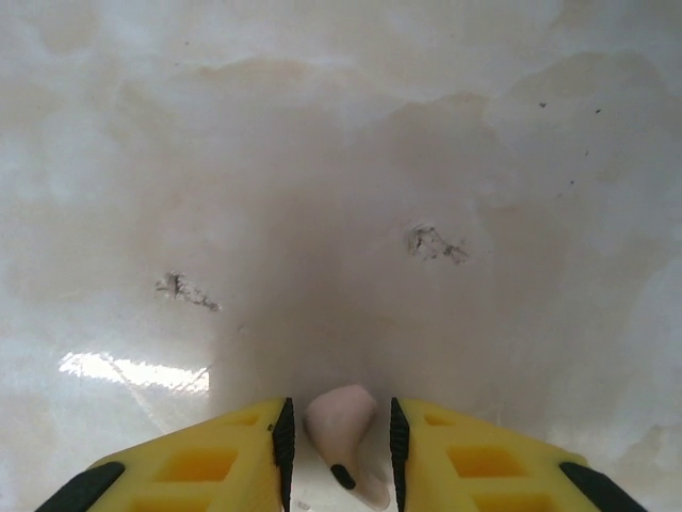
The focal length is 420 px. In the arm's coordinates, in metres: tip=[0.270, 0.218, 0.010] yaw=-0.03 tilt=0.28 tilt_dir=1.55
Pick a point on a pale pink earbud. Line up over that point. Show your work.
Pale pink earbud: pixel (343, 435)
Where the gripper would land: (344, 419)
Error right in the image ≈ 0.000 m
Error up in the image ≈ -0.003 m
Image right, in the arm's axes = (cos(yaw), sin(yaw)) = (cos(-0.03), sin(-0.03)) = (1.000, -0.030)
Image up, in the arm's axes = (-sin(yaw), cos(yaw)) = (0.030, 1.000)
Move = error right × image right + error up × image up = 0.000 × (1.000, -0.030) + (-0.003) × (0.030, 1.000) = (0.000, -0.003) m
Target = tip + move = (0.270, 0.218) + (0.000, -0.003) = (0.270, 0.215) m
Length of the move = √(0.000² + (-0.003)²) = 0.003 m
Lined up to begin with (within 0.02 m)? 0.003 < 0.02, so yes
